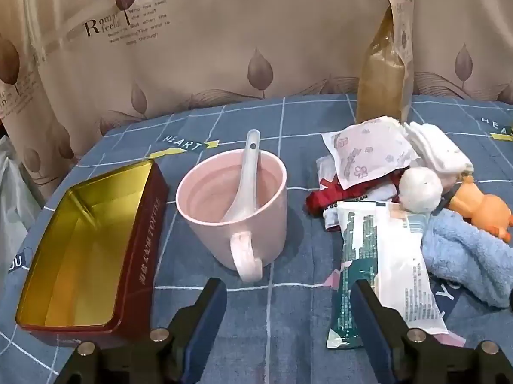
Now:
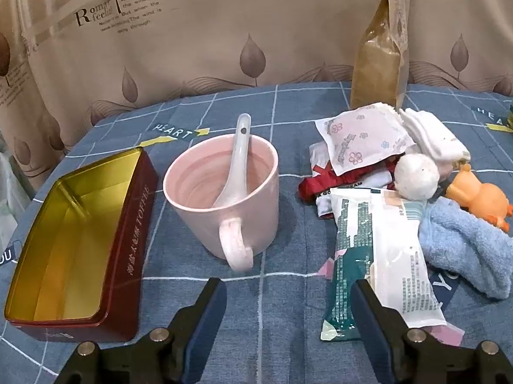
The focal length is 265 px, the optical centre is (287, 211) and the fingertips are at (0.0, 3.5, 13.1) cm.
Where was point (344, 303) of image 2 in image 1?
[349, 312]
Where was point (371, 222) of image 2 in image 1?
[376, 234]
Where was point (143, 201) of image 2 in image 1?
[154, 212]
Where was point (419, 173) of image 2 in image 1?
[422, 187]
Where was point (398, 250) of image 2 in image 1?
[401, 261]
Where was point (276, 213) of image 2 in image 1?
[284, 225]
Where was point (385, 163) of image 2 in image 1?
[389, 177]
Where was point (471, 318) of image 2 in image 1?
[473, 327]
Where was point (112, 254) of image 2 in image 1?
[125, 263]
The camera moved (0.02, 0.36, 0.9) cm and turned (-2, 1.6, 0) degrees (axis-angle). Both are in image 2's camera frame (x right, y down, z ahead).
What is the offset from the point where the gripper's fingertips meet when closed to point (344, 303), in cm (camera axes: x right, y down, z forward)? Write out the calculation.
Same point in image 1: (349, 312)
Lens distortion: small
With the camera's turn undone = (349, 312) rotated by (2, -1.6, 0) degrees = (341, 301)
Disparity in x = 341 − 344 = -3 px, too small to triangulate
Depth by eye ≈ 18.3 cm
Right of the camera ≈ 4.2 cm
Down from the camera ≈ 6.8 cm
Offset = (right, down, depth) − fingertips = (4.2, 6.8, 18.3) − (0.0, 3.5, 13.1) = (4.2, 3.3, 5.2) cm
Between the fingers? no
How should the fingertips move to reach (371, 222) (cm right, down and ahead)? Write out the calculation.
Same point in image 1: (376, 234)
Lens distortion: small
With the camera's turn undone = (376, 234) rotated by (2, -1.6, 0) degrees = (368, 225)
Disparity in x = 368 − 371 = -3 px, too small to triangulate
Depth by eye ≈ 20.6 cm
Right of the camera ≈ 6.8 cm
Down from the camera ≈ 0.9 cm
Offset = (right, down, depth) − fingertips = (6.8, 0.9, 20.6) − (0.0, 3.5, 13.1) = (6.8, -2.6, 7.5) cm
Between the fingers? no
